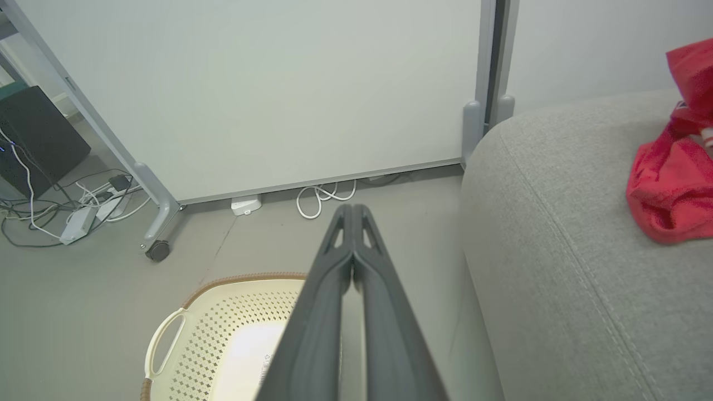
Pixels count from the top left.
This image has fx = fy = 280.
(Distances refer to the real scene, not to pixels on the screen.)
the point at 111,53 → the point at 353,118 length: 23 inches
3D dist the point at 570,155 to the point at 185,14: 28 inches
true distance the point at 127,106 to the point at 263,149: 14 inches
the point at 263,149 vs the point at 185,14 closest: The point at 185,14
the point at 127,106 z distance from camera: 27 inches
